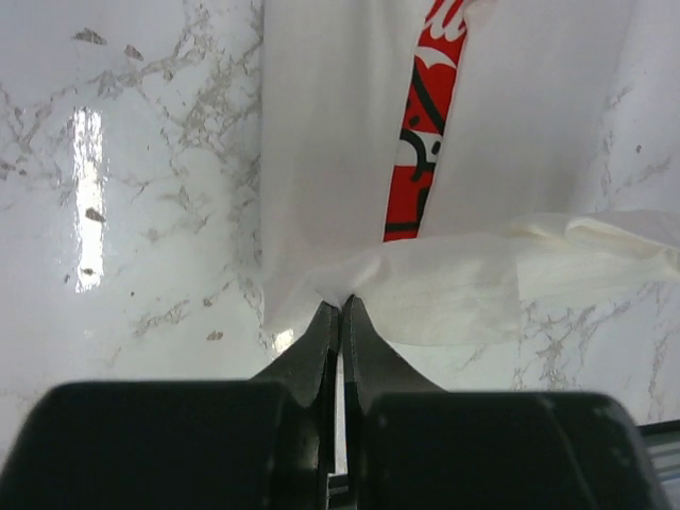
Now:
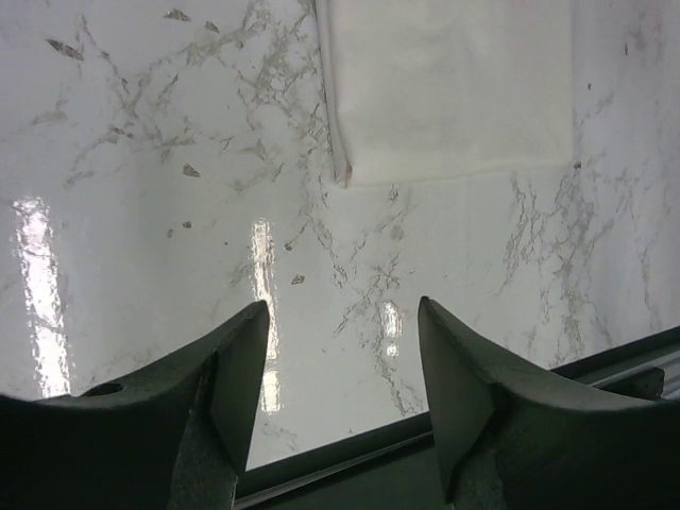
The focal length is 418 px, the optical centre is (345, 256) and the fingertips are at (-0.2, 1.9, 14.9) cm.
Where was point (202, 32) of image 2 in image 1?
[120, 58]
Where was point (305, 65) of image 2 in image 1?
[251, 104]
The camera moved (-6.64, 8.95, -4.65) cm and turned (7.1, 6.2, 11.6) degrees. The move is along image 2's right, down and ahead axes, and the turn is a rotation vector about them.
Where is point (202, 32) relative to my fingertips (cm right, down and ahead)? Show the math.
Match in image 1: (120, 58)
Lens distortion: small
Without the rotation = (120, 58) rotated by (-7.1, -6.2, -11.6) degrees = (38, 160)
Disparity in x = 38 - 202 = -164 px
Pixels from centre = 38 - 345 = -307 px
Depth = (focal length * move right - pixels from centre * move ahead) / disparity = (418 * (-6.64) - (-307) * (-4.65)) / (-164) = (-2775.52 - 1427.55) / (-164) = -4203.07 / (-164) = 25.6 cm
Right of the camera: about -9.0 cm
Down from the camera: about -13.9 cm
Offset = (right, down, depth) - fingertips = (-9.0, -13.9, 25.6) - (-0.2, 1.9, 14.9) = (-8.8, -15.8, 10.7) cm
Between the fingers? no
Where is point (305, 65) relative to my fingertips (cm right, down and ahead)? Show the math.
Match in image 1: (251, 104)
Lens distortion: small
Without the rotation = (251, 104) rotated by (-7.1, -6.2, -11.6) degrees = (183, 182)
Disparity in x = 183 - 305 = -122 px
Pixels from centre = 183 - 345 = -162 px
Depth = (focal length * move right - pixels from centre * move ahead) / disparity = (418 * (-6.64) - (-162) * (-4.65)) / (-122) = (-2775.52 - 753.3) / (-122) = -3528.82 / (-122) = 28.9 cm
Right of the camera = (x - centre x) * depth / focal length = (305 - 345) * 28.9 / 418 = -2.8 cm
Down from the camera = (y - centre y) * depth / focal length = (65 - 256) * 28.9 / 418 = -13.2 cm
Offset = (right, down, depth) - fingertips = (-2.8, -13.2, 28.9) - (-0.2, 1.9, 14.9) = (-2.6, -15.1, 14.0) cm
Between the fingers? no
